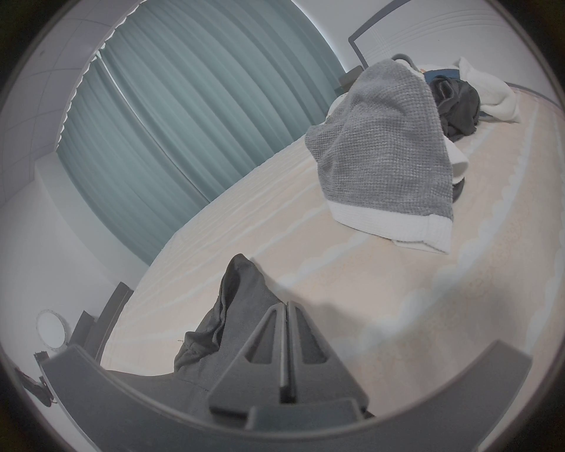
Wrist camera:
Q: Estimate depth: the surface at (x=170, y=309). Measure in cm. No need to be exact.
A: 24 centimeters
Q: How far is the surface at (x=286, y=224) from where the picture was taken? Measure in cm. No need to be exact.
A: 22 centimeters
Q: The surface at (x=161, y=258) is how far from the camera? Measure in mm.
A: 774 millimeters
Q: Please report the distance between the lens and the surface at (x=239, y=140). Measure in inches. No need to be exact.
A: 46 inches
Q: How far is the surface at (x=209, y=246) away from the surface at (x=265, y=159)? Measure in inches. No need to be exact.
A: 44 inches
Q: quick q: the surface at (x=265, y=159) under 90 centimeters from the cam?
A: no
